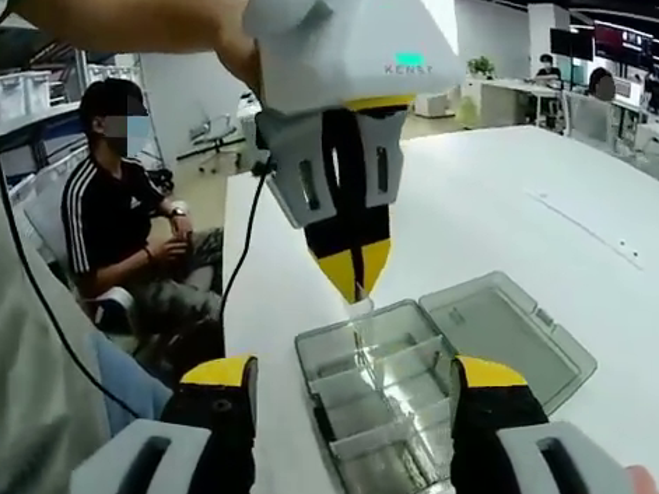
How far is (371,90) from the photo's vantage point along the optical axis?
79 millimetres

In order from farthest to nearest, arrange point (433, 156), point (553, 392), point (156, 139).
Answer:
1. point (156, 139)
2. point (433, 156)
3. point (553, 392)

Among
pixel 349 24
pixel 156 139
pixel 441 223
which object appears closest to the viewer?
pixel 349 24

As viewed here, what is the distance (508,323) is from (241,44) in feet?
1.057

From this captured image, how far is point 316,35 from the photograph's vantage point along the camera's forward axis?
0.073 meters

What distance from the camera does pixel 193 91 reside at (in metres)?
3.380

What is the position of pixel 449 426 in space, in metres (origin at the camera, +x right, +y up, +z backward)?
(0.097, -0.151, -0.198)

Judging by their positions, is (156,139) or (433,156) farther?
(156,139)

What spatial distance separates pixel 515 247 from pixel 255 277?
377 mm

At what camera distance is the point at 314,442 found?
207 millimetres

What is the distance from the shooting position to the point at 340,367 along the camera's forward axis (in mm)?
267

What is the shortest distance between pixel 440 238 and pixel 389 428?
0.990ft

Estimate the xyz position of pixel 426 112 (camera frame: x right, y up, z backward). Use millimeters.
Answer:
(1525, 2122, -4163)

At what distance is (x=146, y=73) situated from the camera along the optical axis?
305.3 cm

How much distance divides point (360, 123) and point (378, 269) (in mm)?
91

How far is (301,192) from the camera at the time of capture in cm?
15.1

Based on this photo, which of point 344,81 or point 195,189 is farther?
point 195,189

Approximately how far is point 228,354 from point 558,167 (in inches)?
33.38

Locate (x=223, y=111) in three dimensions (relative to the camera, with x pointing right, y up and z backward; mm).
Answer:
(-1507, 1868, -3623)

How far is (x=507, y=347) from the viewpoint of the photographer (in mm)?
231

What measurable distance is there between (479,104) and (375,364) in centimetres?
404.3

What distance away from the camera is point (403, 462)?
0.181 meters

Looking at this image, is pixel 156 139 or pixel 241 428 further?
pixel 156 139
